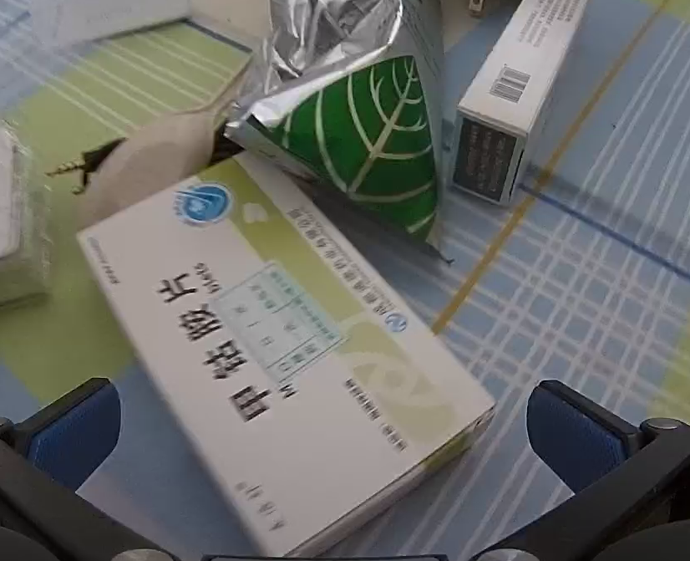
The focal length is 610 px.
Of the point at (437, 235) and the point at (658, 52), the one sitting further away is the point at (658, 52).
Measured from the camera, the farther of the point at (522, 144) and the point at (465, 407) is the point at (522, 144).
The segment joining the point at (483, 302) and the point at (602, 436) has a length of 4.2 inches.
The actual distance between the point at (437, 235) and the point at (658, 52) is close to 6.9 inches.
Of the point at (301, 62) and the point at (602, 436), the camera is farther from the point at (301, 62).
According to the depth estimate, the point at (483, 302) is 8.1 inches from the camera.
